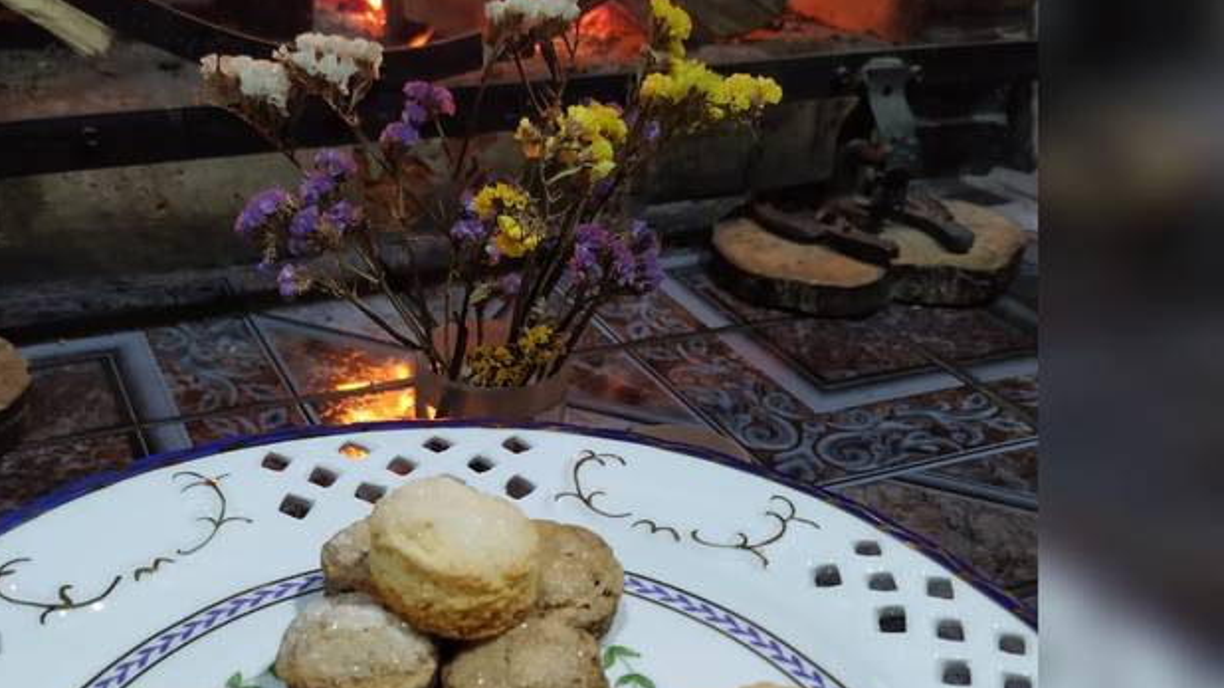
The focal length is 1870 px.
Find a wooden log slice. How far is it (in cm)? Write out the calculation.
Position in the image: (795, 272)
Opposite edges: (714, 246), (886, 302)
Apparent span = sqrt((886 - 714)**2 + (302 - 246)**2) = 181 px
Actual span ~ 13.5 cm
Distance from the camera = focal length * actual span / apparent span = 1870 * 13.5 / 181 = 139.5 cm
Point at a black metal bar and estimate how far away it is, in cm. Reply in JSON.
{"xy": [319, 127], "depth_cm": 132.3}
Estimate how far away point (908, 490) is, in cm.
117.7
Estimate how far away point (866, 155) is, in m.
1.45
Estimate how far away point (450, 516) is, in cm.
82.1
